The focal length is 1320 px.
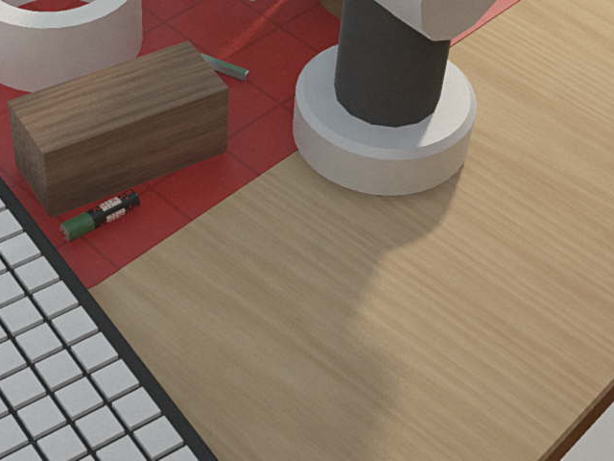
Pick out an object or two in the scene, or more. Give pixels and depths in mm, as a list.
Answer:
- block [119, 127]: 678 mm
- battery [100, 215]: 687 mm

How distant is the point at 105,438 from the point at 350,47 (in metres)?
0.241

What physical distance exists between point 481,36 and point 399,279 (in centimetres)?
21.2

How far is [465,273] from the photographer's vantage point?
0.691 m

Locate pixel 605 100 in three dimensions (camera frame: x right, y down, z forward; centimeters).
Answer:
(17.9, -7.8, 79.3)

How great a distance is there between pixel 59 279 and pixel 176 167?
10.7cm

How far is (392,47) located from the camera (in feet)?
2.201

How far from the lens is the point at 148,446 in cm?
58.4

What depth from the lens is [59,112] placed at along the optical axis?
68.2cm

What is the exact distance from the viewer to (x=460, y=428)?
0.624m

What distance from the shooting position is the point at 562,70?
80.9 centimetres

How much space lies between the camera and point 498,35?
2.717 ft

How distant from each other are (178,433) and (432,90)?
0.235 m

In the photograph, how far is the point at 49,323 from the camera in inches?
24.83

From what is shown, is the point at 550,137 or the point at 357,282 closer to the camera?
the point at 357,282

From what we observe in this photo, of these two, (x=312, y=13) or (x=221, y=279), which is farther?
(x=312, y=13)

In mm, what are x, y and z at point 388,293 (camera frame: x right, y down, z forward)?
(42, 32, 678)
